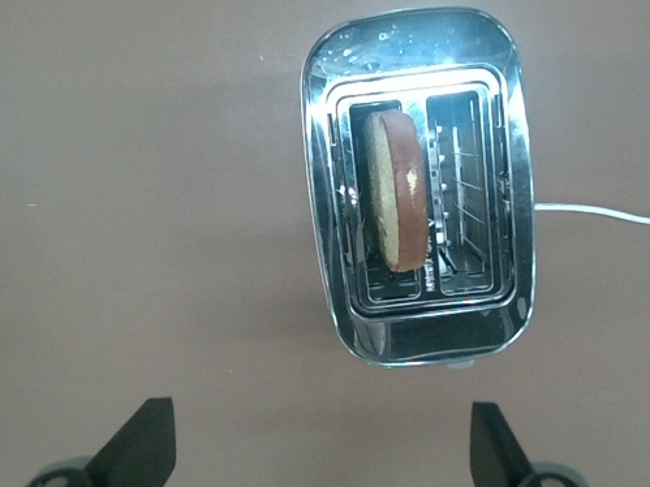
<question>Give your best guess for how wide the toaster at pixel (440, 65) is. Reply in plain English.</question>
<answer>The span of the toaster at pixel (440, 65) from edge to edge is 153 millimeters.</answer>
<question>Estimate the physical length of the toaster at pixel (440, 65) from the picture. Reply in plain English.</question>
<answer>The real-world length of the toaster at pixel (440, 65) comes to approximately 246 millimeters.</answer>
<question>What distance is there between the toaster at pixel (440, 65) and the bread at pixel (394, 150)? Reply in plain English.</question>
<answer>Measured point to point, the toaster at pixel (440, 65) and the bread at pixel (394, 150) are 77 millimeters apart.</answer>
